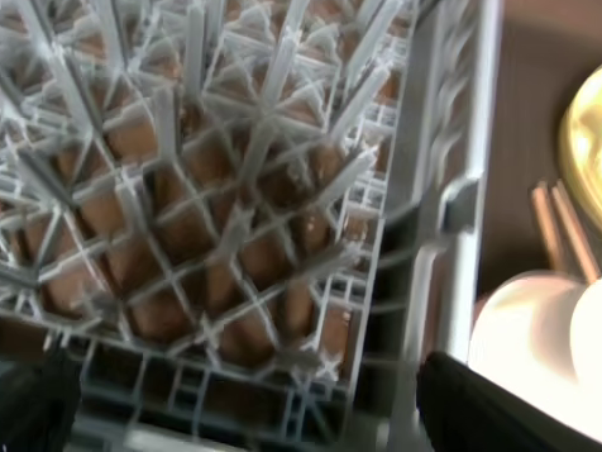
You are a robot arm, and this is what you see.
How far is the grey dish rack near <191, 58> from the end effector fingertips in metres? 0.214
Find the left/right offset of the yellow plate near <591, 185> relative to the tips of the gripper. (in metres) Positive means left. -0.267
Estimate depth: the yellow plate near <591, 185>. (in metres) 0.315
